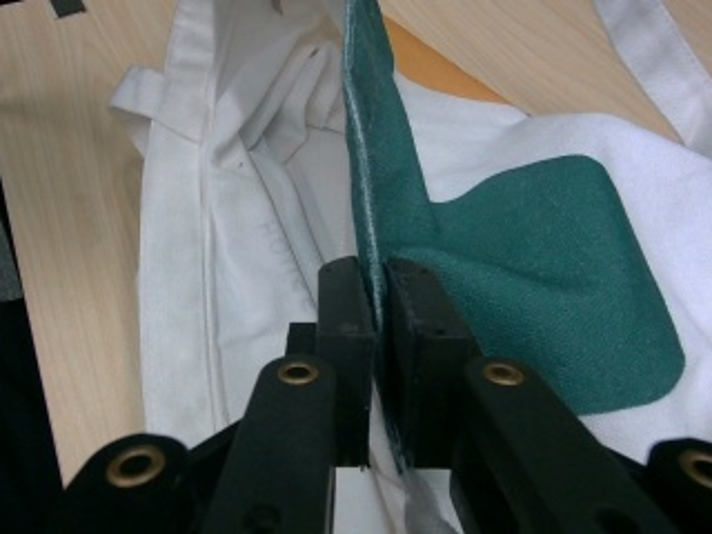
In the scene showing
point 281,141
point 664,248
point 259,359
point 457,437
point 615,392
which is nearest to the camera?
point 457,437

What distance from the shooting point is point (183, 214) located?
0.729 ft

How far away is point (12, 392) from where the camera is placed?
252 millimetres

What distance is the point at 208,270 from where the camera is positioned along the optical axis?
215 millimetres

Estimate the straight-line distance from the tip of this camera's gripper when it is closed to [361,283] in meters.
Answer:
0.018

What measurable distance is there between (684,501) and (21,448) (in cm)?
29.2

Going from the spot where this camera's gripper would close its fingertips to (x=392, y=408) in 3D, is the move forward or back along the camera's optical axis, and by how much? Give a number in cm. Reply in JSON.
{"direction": "back", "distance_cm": 2.9}

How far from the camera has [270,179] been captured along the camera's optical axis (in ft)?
0.840

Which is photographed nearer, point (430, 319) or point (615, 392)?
point (430, 319)

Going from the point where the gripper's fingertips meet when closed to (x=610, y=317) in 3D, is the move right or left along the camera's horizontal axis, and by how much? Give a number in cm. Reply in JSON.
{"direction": "right", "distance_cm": 6.5}

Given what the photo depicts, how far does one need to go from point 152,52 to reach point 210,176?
6.05 inches

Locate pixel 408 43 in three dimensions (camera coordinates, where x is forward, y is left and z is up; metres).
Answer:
(0.259, -0.028, 0.120)

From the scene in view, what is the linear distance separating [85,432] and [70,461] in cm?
1.2

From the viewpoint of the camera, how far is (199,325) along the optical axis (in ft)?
0.655

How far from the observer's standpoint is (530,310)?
4.52 inches

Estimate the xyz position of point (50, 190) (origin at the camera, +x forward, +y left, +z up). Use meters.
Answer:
(0.253, 0.166, 0.042)

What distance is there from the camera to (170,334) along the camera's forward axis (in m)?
0.189

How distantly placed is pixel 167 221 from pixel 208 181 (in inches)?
1.17

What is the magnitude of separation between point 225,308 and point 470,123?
142mm

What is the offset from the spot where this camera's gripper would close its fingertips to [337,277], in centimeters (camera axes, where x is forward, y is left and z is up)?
(-1.6, 0.7, 0.4)

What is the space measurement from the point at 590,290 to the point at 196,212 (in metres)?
0.170

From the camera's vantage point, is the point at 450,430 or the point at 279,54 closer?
the point at 450,430

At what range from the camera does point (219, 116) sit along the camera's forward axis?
245 mm

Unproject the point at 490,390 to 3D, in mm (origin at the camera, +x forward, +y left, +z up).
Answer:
(66, -18, -17)

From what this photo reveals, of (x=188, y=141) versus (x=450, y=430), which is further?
(x=188, y=141)

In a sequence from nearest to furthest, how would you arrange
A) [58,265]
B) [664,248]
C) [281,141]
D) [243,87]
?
1. [664,248]
2. [58,265]
3. [243,87]
4. [281,141]

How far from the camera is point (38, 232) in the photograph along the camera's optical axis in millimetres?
238
